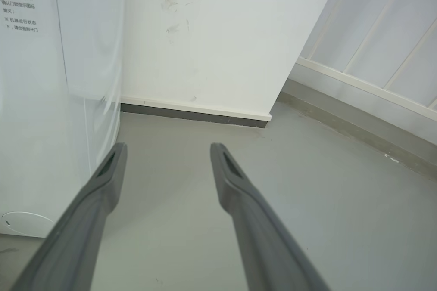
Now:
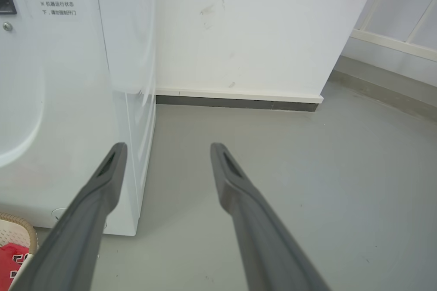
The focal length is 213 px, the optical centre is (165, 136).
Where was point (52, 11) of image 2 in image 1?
[15, 26]
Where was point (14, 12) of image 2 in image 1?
out of view
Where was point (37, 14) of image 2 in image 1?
[1, 27]
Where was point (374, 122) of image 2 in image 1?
[313, 140]
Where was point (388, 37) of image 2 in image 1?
[329, 67]
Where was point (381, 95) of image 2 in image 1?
[321, 116]
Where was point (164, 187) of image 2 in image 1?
[122, 193]
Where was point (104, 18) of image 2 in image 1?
[64, 36]
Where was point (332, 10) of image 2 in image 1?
[280, 41]
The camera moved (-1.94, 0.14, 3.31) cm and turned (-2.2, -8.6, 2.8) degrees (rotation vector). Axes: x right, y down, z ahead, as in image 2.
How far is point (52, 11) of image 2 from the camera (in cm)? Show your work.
Same point in image 1: (15, 26)
Lens distortion: small
Corrected for the turn = (15, 26) rotated by (2.2, 8.6, -2.8) degrees = (51, 32)
Disparity in y = 32 - 11 = 21 px
Pixels from centre = 32 - 136 = -104 px
Depth = (focal length · move down - pixels from centre · move ahead) / disparity = (213 · 0.14 - (-104) · 3.31) / 21 = (29.82 - (-344.24)) / 21 = 374.06 / 21 = 17.8 cm
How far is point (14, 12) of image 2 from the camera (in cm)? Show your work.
Same point in image 1: out of view, so can't triangulate
Estimated depth ≈ 20.0 cm
